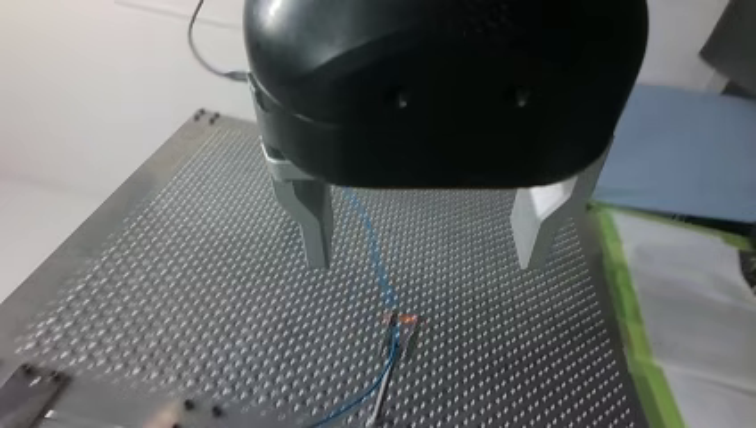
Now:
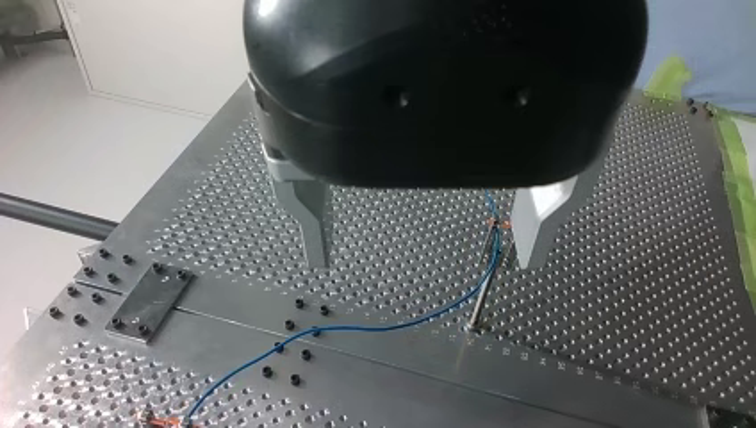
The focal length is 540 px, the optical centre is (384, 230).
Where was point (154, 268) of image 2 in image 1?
[22, 369]
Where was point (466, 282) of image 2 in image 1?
[368, 373]
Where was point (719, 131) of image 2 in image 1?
[598, 222]
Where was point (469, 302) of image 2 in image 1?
[371, 395]
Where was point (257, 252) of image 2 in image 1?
[143, 348]
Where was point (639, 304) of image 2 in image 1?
[534, 389]
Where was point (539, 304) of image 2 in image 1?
[441, 393]
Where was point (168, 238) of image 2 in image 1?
[42, 334]
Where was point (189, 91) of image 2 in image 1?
[85, 171]
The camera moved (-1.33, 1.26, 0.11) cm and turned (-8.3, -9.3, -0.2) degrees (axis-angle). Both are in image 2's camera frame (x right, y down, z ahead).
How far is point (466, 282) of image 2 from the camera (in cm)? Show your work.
In image 1: (368, 373)
Lens distortion: small
With the camera's turn undone = (368, 373) rotated by (8.3, 9.3, 0.2) degrees = (455, 293)
Shift in x = 455 - 466 = -11 px
Pixels from centre = 455 - 384 = 71 px
Depth = (focal length * move right - pixels from centre * move ahead) / shift = (540 * (-1.33) - 71 * 0.11) / (-11) = (-718.2 - 7.81) / (-11) = -726.01 / (-11) = 66.0 cm
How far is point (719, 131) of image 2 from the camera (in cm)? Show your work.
In image 1: (598, 222)
Lens distortion: small
With the camera's turn undone = (598, 222) rotated by (8.3, 9.3, 0.2) degrees = (712, 140)
Shift in y = 140 - 131 = 9 px, too small to triangulate
Estimated depth ~ 95.4 cm
